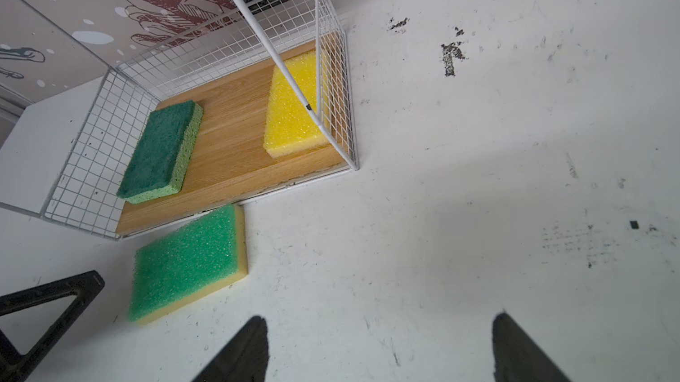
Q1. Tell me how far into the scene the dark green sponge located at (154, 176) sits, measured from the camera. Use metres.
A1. 0.338 metres

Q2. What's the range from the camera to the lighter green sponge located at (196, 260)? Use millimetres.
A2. 288 millimetres

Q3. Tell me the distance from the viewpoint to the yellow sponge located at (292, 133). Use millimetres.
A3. 306 millimetres

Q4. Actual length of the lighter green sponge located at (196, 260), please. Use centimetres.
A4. 12.1 centimetres

